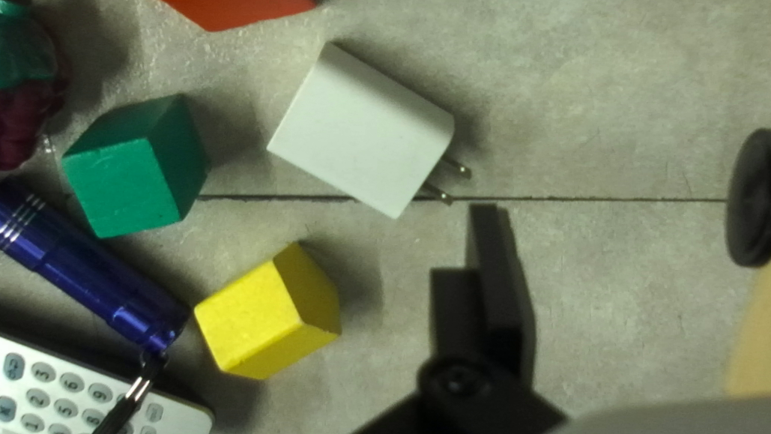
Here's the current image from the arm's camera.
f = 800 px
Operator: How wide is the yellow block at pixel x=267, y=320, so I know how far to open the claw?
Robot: Looks like 52 mm.
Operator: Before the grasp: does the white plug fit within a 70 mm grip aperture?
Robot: Yes
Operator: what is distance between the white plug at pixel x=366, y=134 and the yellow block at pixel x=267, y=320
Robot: Roughly 79 mm in a straight line.
